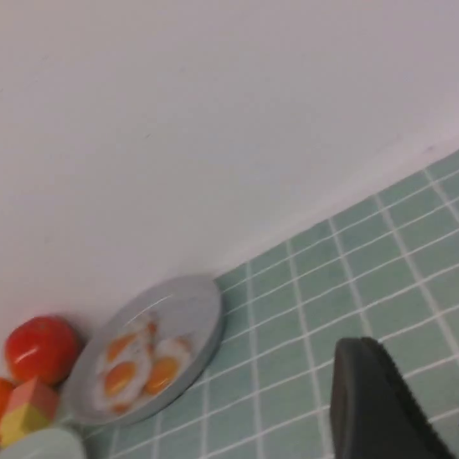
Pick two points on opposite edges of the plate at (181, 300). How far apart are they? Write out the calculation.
Actual size ≈ 18.3 cm
Edges: (77, 420), (217, 289)
Size in the image = √((217 − 77)² + (420 − 289)²) = 192 px
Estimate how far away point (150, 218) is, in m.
0.601
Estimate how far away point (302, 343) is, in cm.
46.0
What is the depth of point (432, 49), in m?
0.509
